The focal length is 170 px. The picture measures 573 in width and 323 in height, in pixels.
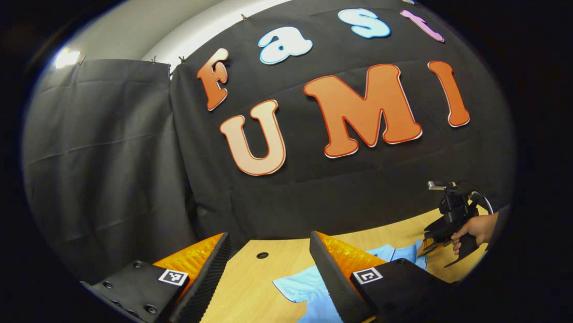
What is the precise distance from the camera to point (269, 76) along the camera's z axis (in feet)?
1.885

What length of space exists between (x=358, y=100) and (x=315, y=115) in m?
0.171

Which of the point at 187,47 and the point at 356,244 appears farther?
the point at 187,47

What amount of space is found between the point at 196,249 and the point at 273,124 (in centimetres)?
57.0

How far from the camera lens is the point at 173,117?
2.628 feet

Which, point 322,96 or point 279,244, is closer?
point 322,96

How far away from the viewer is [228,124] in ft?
2.228

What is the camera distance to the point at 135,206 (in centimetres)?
52.4

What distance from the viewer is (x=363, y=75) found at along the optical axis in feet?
1.547

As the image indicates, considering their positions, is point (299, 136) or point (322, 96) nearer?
point (322, 96)

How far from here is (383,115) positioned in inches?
19.15

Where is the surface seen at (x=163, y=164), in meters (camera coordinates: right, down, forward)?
(-0.643, 0.015, 0.701)

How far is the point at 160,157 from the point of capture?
0.696 m

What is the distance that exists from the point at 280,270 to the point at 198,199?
583mm

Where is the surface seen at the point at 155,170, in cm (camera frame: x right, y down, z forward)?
(-67.3, 4.9, 66.2)

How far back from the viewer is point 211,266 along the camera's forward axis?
0.271 feet

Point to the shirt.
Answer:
[310, 294]

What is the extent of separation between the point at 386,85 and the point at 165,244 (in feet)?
4.130
